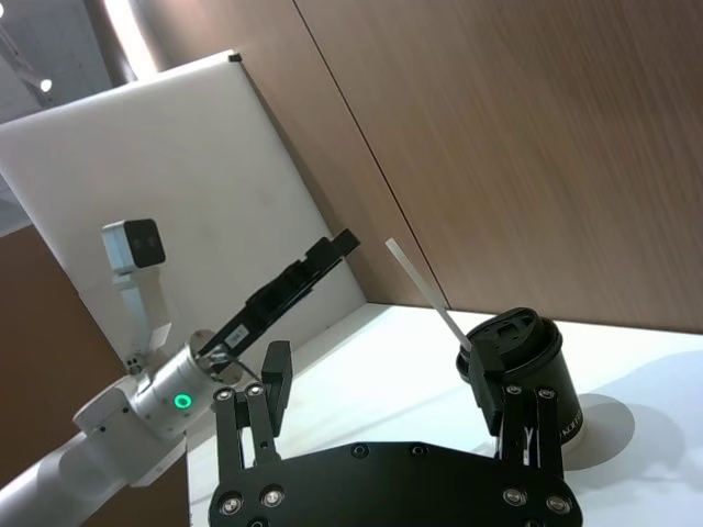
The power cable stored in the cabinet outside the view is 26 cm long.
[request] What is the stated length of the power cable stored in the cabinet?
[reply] 26 cm.
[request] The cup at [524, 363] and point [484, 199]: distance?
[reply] Around 28.0 cm
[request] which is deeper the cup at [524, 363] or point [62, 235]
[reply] Point [62, 235]
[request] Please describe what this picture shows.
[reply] The picture shows a black gripper in the foreground, a white robotic arm on the left, and a black lidded cup on a white table in front of a wood-grain wall.
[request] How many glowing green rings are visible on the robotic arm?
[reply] One green ring.
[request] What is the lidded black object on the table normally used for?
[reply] It is normally used for holding a beverage.
